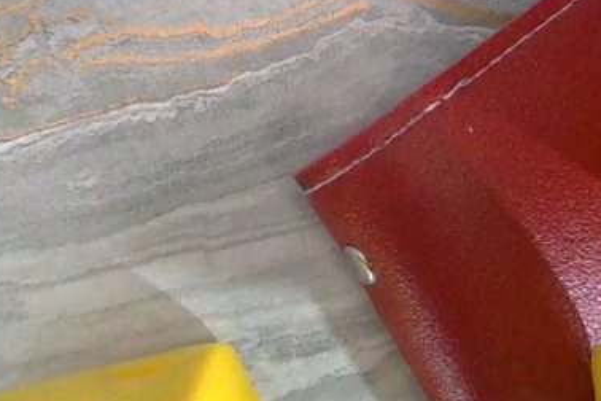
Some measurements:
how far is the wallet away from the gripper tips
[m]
0.029
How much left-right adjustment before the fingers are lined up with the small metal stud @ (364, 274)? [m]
left: 0.006
